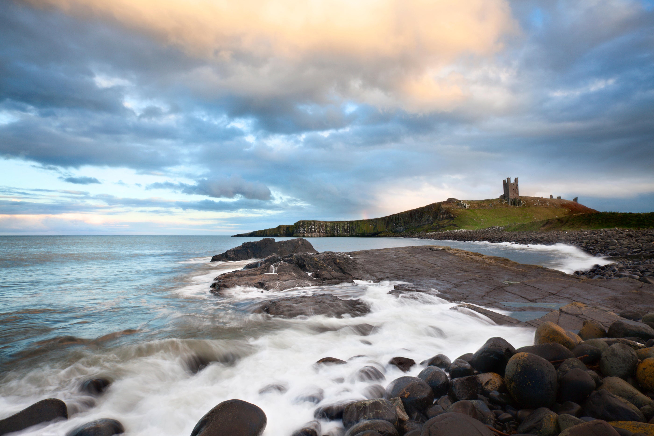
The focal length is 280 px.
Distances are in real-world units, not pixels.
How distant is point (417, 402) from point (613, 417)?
6.99ft

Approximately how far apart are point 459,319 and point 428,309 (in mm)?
1249

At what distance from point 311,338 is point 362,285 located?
18.9 ft

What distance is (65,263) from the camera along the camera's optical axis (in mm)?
28984

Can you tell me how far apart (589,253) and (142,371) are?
3257cm

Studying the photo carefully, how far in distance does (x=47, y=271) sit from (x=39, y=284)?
8207 mm

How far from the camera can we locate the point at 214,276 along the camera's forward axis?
61.5ft

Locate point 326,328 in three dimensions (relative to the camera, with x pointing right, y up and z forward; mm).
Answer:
(-3, -3095, 7906)

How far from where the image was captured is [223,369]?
5.92 m

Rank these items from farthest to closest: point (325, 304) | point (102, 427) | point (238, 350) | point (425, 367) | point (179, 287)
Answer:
point (179, 287)
point (325, 304)
point (238, 350)
point (425, 367)
point (102, 427)

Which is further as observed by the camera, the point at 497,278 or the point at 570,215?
the point at 570,215

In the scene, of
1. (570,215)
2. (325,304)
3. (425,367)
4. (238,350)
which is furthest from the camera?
(570,215)

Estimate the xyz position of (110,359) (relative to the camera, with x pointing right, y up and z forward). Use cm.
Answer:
(-485, -317, 630)

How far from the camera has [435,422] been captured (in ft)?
9.39

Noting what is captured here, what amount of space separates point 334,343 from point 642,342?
6015 millimetres

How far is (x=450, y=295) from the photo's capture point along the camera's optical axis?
10555 millimetres

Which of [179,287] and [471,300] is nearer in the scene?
[471,300]

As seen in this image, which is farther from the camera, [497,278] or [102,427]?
[497,278]

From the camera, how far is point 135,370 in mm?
5805

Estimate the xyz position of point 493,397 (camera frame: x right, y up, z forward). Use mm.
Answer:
(2357, -2547, 3994)

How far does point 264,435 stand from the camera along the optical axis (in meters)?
3.86

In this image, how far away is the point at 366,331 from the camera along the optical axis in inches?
298

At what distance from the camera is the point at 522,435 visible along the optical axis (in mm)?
3004
